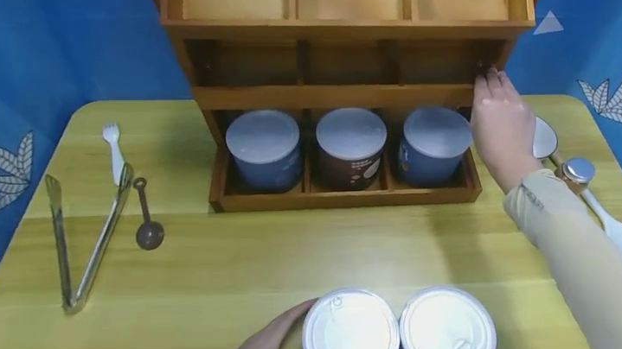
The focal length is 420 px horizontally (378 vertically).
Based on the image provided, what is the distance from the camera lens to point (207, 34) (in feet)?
1.599

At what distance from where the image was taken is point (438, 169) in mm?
654

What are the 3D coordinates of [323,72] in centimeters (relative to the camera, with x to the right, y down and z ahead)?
(1.8, -16.8, 60.8)

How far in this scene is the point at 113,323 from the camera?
615 mm

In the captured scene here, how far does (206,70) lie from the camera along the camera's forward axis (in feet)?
1.923

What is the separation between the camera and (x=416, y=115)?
63.1cm

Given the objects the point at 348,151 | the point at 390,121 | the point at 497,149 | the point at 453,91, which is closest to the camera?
the point at 497,149

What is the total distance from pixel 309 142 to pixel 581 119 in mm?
553

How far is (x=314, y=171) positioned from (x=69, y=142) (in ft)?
1.430

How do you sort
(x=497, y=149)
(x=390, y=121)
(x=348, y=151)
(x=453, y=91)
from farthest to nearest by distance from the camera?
(x=390, y=121) > (x=348, y=151) > (x=453, y=91) > (x=497, y=149)

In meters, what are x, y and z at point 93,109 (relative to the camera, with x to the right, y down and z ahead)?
(-0.399, -0.135, 0.818)

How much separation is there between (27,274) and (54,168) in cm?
19.4

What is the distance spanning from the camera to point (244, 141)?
0.624 meters

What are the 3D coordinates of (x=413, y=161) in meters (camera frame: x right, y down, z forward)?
(0.162, -0.022, 0.657)

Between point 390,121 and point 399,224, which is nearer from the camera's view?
point 399,224

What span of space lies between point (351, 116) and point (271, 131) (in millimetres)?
125

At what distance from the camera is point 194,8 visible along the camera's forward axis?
0.470 metres

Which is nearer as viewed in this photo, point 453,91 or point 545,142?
point 453,91

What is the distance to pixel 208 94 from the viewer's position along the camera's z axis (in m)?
0.540

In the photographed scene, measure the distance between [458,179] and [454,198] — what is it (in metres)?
0.034

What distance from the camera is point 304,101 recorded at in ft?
1.759

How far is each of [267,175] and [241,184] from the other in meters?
0.056
